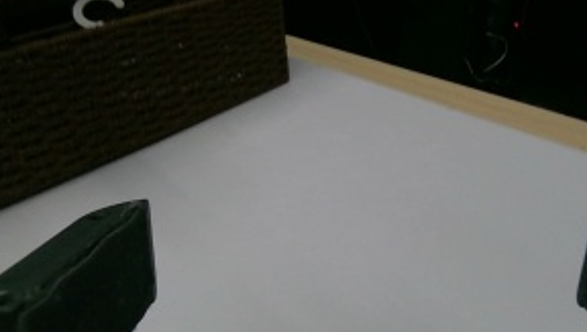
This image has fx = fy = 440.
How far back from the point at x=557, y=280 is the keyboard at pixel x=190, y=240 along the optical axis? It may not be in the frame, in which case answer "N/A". N/A
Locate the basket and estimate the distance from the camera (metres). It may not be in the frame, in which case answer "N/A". x=94, y=90, 0.410 meters
